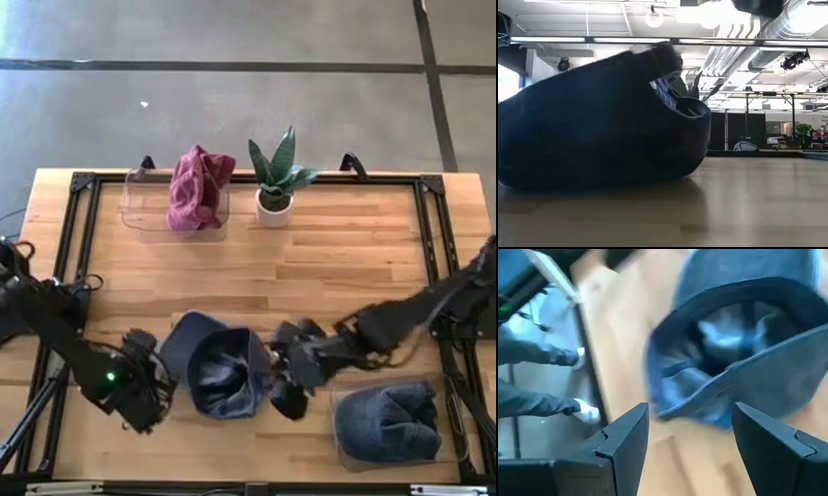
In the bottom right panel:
Compared with the hat at [745, 352], is the point at [758, 460] farther from the camera?
=> Nope.
Which of the point at [779, 333] and the point at [665, 435] is the camera farther from?
=> The point at [665, 435].
camera distance: the point at [550, 323] less than the point at [743, 309]?
=> Nope.
Give the depth of the point at [670, 354] relative to the camera. Roughly is fine.
=> 299 mm.
